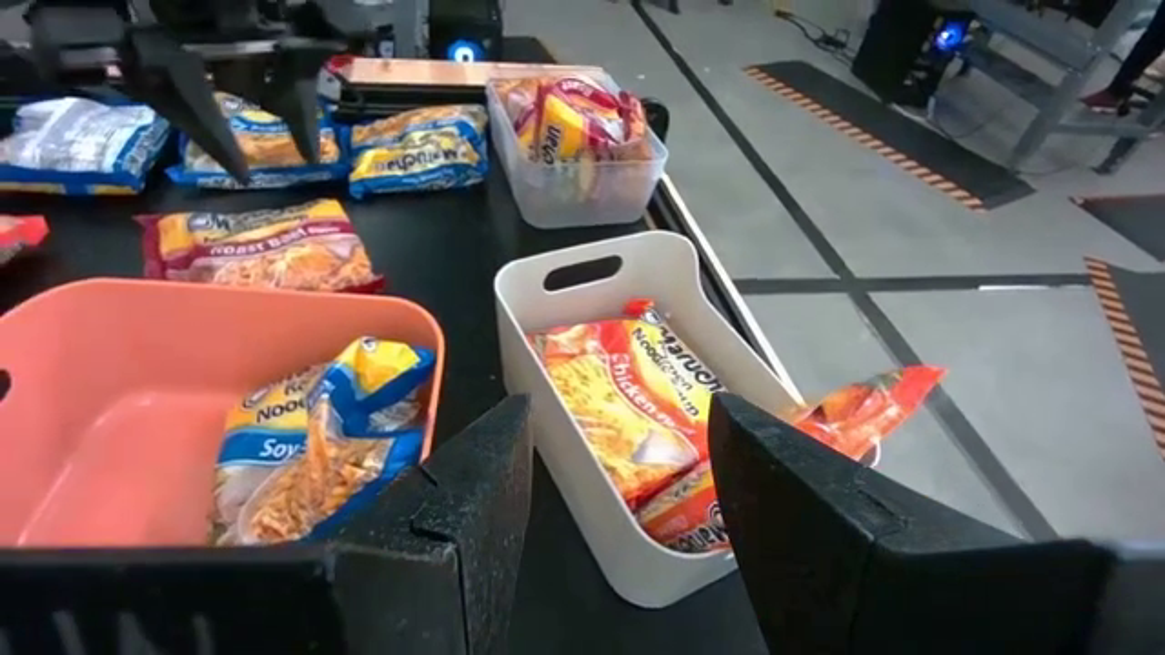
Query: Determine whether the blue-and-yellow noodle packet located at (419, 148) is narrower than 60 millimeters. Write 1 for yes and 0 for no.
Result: 0
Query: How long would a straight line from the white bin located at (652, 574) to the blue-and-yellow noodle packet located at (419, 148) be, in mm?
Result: 411 millimeters
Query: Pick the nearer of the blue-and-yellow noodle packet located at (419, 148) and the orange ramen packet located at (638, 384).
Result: the orange ramen packet
